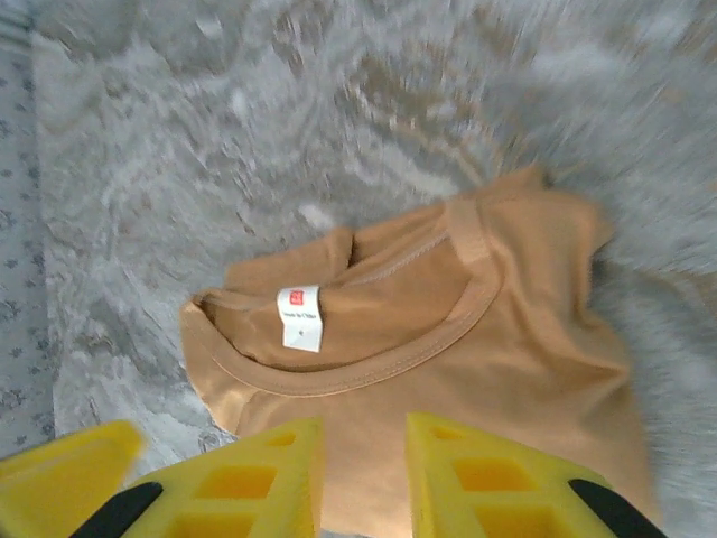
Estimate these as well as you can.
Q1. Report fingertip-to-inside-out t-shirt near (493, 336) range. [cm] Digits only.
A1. 10.0

